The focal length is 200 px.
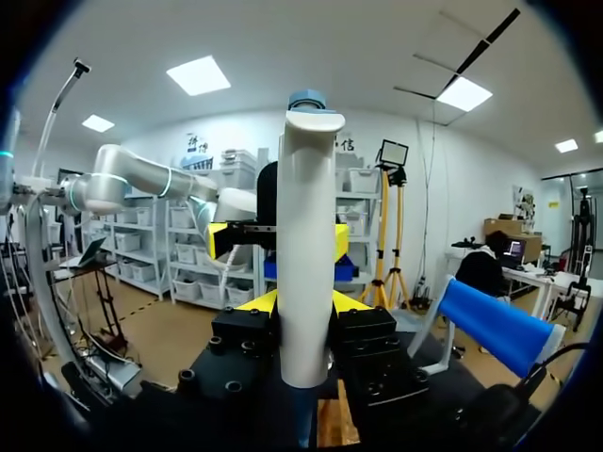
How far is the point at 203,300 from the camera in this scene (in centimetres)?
195.0

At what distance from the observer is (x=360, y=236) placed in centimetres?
184.0

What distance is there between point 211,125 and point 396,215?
9.263 ft

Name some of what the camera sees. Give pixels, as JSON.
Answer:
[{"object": "pipette", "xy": [306, 236]}]

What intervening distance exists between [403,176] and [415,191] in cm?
70.8

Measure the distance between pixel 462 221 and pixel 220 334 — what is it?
324.3cm

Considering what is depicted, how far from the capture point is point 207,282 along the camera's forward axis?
202.3cm

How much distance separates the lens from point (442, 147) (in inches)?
90.39

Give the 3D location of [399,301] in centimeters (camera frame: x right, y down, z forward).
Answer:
(120.4, 104.5, 218.0)

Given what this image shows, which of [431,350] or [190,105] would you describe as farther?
[190,105]

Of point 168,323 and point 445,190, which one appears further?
point 445,190

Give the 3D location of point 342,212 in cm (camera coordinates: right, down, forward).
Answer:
(33.8, -7.0, 180.3)

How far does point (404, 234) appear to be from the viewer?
2323 millimetres

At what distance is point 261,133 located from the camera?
2401 millimetres

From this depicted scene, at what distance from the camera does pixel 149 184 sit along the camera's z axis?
1.531 ft

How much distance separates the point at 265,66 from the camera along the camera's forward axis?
1.559m

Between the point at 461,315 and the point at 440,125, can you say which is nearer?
the point at 461,315

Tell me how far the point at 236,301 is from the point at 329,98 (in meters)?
2.649
